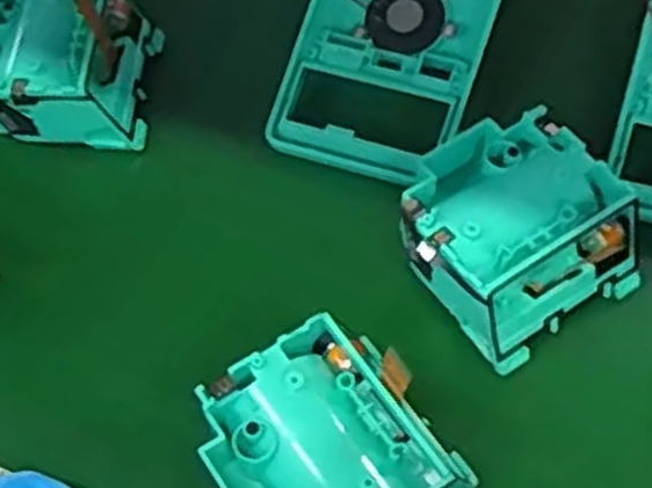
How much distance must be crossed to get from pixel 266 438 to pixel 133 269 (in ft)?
0.37

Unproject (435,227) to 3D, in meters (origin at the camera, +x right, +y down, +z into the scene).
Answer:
(0.040, -0.006, 0.341)

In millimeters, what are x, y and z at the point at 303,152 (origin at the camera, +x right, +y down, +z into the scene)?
(-10, -40, 409)

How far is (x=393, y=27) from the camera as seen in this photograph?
0.42 meters

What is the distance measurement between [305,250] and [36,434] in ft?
0.44

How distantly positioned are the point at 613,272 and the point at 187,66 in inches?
8.69

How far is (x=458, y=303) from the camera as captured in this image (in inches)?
14.07

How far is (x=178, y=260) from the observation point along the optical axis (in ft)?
1.27

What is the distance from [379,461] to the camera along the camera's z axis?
0.30 m

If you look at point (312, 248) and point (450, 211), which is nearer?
point (450, 211)

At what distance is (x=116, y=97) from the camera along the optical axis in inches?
16.08

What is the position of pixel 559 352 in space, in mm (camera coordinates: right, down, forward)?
(90, 43, 356)

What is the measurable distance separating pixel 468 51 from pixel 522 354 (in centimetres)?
14.0

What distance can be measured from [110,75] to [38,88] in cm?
3.9

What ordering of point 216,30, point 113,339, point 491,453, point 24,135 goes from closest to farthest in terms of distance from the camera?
1. point 491,453
2. point 113,339
3. point 24,135
4. point 216,30

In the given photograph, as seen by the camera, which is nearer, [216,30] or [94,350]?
[94,350]

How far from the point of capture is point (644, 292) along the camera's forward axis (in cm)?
36.8

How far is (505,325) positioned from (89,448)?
0.548 feet

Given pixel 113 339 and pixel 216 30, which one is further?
pixel 216 30

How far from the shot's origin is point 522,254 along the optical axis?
33.7 cm

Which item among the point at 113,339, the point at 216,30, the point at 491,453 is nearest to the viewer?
the point at 491,453

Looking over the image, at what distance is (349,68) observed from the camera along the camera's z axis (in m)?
0.42

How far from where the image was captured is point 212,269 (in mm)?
385
